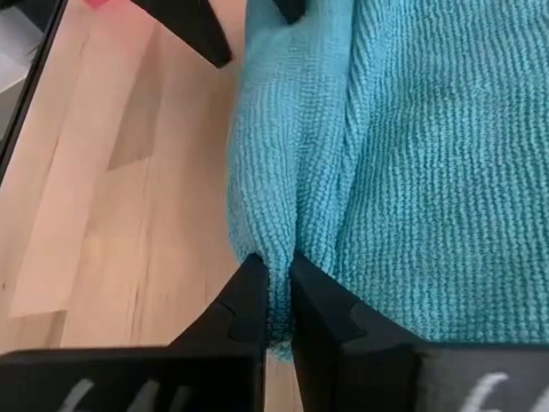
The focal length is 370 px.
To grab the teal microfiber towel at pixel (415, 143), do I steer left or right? Right.
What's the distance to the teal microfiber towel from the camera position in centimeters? 11.2 centimetres.
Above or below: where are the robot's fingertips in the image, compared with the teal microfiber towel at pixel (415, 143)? Below.
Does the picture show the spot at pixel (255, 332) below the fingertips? Yes.
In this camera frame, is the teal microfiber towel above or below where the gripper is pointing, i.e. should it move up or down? Up.
